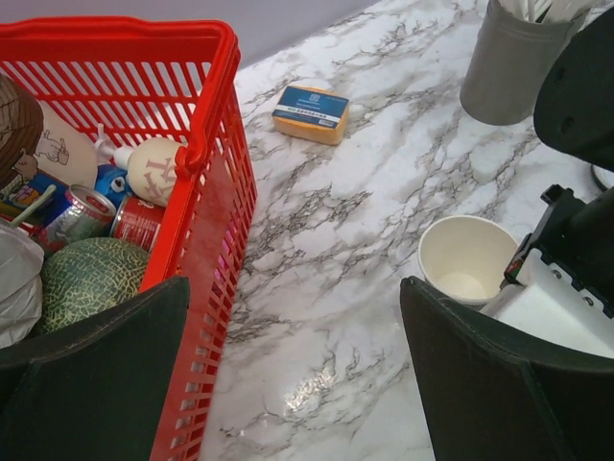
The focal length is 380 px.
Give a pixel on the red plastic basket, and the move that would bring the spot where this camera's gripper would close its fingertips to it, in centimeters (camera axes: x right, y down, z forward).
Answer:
(115, 28), offset (-17.2, -20.9, 19.3)

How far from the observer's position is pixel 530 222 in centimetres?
46.8

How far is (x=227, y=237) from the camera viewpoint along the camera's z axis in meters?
0.396

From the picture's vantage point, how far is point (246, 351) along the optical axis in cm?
44.2

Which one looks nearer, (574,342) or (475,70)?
(574,342)

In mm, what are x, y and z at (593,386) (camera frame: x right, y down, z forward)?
(37, 20, 49)

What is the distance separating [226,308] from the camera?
42.6 cm

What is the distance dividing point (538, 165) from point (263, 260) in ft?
1.279

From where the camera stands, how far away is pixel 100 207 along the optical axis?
0.393m

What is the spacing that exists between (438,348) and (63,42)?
0.428m

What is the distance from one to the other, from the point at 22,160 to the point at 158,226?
13.6cm

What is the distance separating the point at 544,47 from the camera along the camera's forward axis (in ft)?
1.387

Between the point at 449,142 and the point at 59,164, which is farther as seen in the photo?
the point at 449,142

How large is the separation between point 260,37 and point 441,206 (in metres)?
0.414

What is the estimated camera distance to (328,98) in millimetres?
551

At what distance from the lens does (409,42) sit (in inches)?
24.77

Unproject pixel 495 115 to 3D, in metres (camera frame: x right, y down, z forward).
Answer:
(0.262, -0.168, 0.524)

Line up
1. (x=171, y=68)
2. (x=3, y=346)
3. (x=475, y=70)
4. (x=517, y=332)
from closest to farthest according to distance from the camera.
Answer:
1. (x=517, y=332)
2. (x=3, y=346)
3. (x=171, y=68)
4. (x=475, y=70)
